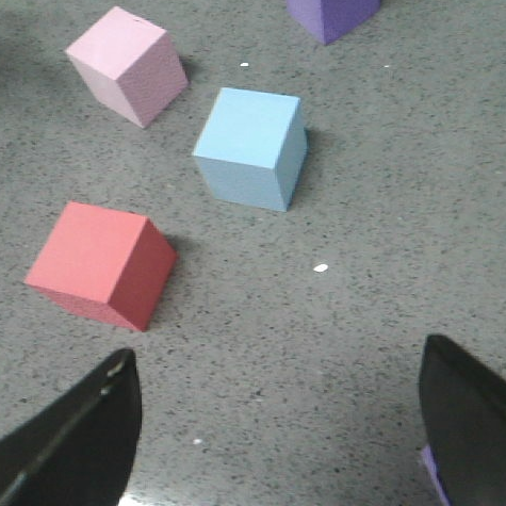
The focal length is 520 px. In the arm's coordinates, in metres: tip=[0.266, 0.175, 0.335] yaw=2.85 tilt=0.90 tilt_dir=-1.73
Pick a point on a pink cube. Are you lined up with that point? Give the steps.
Pink cube: pixel (125, 58)
Going straight down, the gripper lands at: (354, 484)
Error right in the image ≈ -0.146 m
Error up in the image ≈ 0.299 m
Image right, in the arm's axes = (cos(yaw), sin(yaw)) = (cos(2.85), sin(2.85)) = (-0.958, 0.287)
Image up, in the arm's axes = (-sin(yaw), cos(yaw)) = (-0.287, -0.958)
Move = error right * image right + error up * image up = -0.146 * (-0.958, 0.287) + 0.299 * (-0.287, -0.958) = (0.054, -0.328) m
Goal = tip + move = (0.266, 0.175) + (0.054, -0.328) = (0.320, -0.153) m
Distance to move = sqrt(0.054^2 + (-0.328)^2) = 0.332 m
Lined up (within 0.02 m)? 0.332 >= 0.02, so no
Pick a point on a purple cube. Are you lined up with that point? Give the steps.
Purple cube: pixel (328, 16)
Going straight down, the gripper lands at: (354, 484)
Error right in the image ≈ 0.012 m (measured parallel to the ground, though from here the point appears left of the landing spot)
Error up in the image ≈ 0.349 m
Image right, in the arm's axes = (cos(yaw), sin(yaw)) = (cos(2.85), sin(2.85)) = (-0.958, 0.287)
Image up, in the arm's axes = (-sin(yaw), cos(yaw)) = (-0.287, -0.958)
Move = error right * image right + error up * image up = 0.012 * (-0.958, 0.287) + 0.349 * (-0.287, -0.958) = (-0.112, -0.331) m
Goal = tip + move = (0.266, 0.175) + (-0.112, -0.331) = (0.154, -0.156) m
Distance to move = sqrt((-0.112)^2 + (-0.331)^2) = 0.349 m
Lined up (within 0.02 m)? 0.349 >= 0.02, so no
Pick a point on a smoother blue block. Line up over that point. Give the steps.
Smoother blue block: pixel (250, 149)
Going straight down, the gripper lands at: (354, 484)
Error right in the image ≈ -0.046 m
Error up in the image ≈ 0.196 m
Image right, in the arm's axes = (cos(yaw), sin(yaw)) = (cos(2.85), sin(2.85)) = (-0.958, 0.287)
Image up, in the arm's axes = (-sin(yaw), cos(yaw)) = (-0.287, -0.958)
Move = error right * image right + error up * image up = -0.046 * (-0.958, 0.287) + 0.196 * (-0.287, -0.958) = (-0.012, -0.201) m
Goal = tip + move = (0.266, 0.175) + (-0.012, -0.201) = (0.254, -0.026) m
Distance to move = sqrt((-0.012)^2 + (-0.201)^2) = 0.201 m
Lined up before the move (within 0.02 m)? 0.201 >= 0.02, so no
